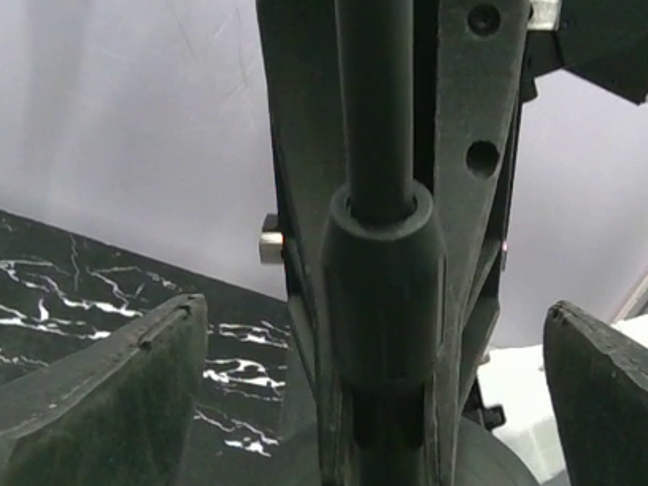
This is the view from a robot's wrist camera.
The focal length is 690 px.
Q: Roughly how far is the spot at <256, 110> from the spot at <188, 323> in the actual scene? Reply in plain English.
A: The distance is about 45.7 cm.
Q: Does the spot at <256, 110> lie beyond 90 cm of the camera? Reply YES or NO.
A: NO
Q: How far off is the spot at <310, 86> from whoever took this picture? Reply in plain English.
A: Looks like 16.8 cm.
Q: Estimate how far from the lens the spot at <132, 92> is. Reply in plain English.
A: The depth is 57.4 cm.
